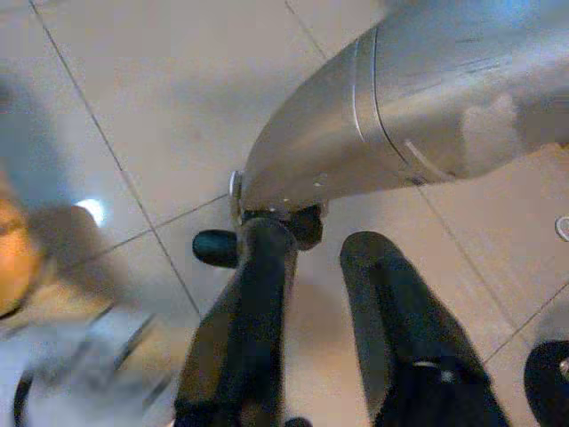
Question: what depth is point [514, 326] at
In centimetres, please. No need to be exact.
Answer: 77

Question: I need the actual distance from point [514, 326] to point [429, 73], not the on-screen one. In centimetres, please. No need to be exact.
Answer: 80

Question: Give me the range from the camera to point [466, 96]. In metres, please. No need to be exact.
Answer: 0.16

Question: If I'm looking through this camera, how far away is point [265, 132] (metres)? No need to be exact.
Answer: 0.28

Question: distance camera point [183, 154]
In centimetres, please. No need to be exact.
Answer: 67

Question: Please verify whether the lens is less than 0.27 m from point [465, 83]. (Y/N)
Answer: Y

